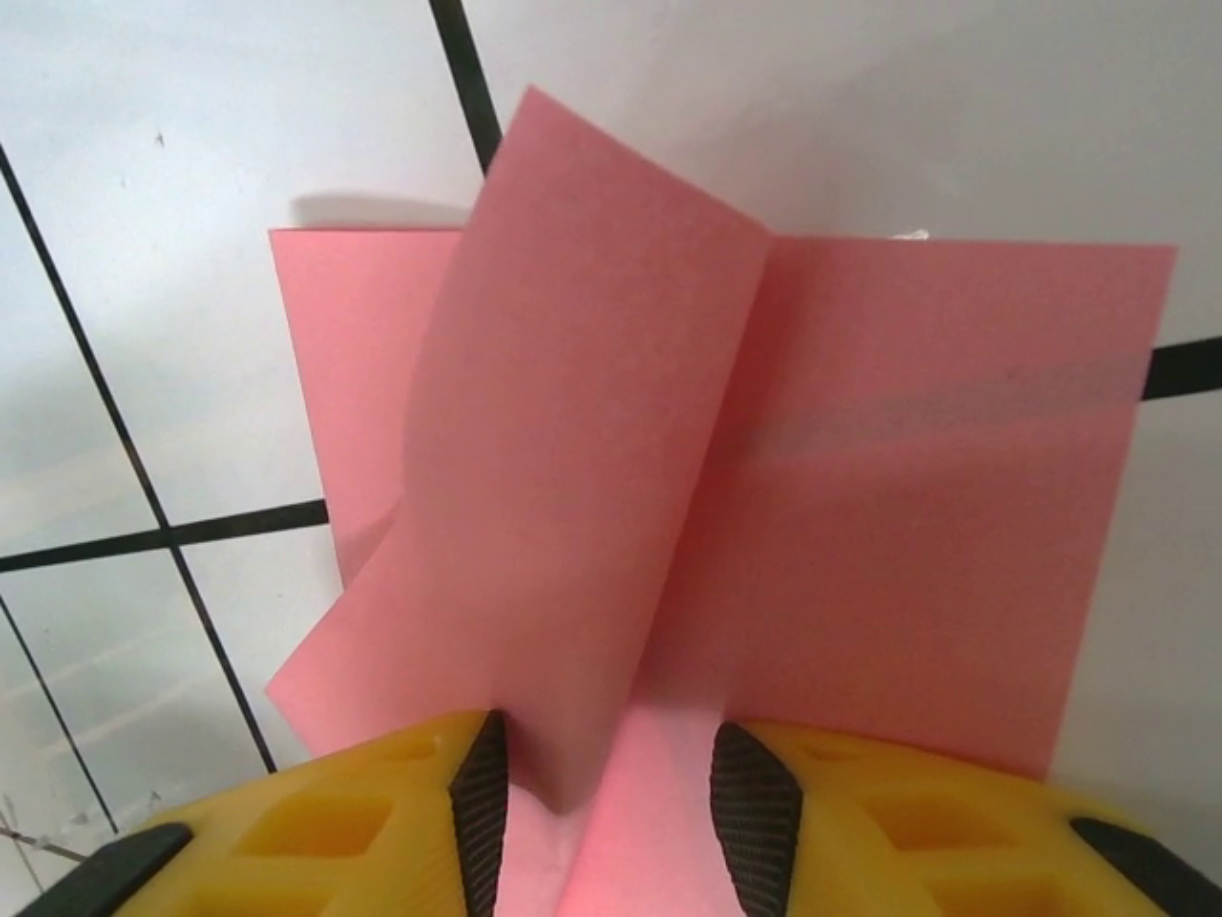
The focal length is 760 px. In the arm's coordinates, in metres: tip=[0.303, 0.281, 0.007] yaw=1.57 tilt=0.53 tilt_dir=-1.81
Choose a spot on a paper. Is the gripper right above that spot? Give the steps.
Paper: at (936, 497)
Where the gripper would land: (627, 745)
Gap right in the image ~ 0.031 m
Gap up in the image ~ 0.037 m
Image right, in the arm's axes = (cos(yaw), sin(yaw)) = (cos(1.57), sin(1.57)) = (0.001, 1.000)
Image up, in the arm's axes = (-sin(yaw), cos(yaw)) = (-1.000, 0.001)
Move = gap right * image right + gap up * image up = 0.031 * (0.001, 1.000) + 0.037 * (-1.000, 0.001) = (-0.037, 0.031) m
Target = tip + move = (0.303, 0.281) + (-0.037, 0.031) = (0.266, 0.312) m
Length of the move = sqrt((-0.037)**2 + 0.031**2) = 0.048 m
Lined up (within 0.02 m)? 0.048 >= 0.02, so no
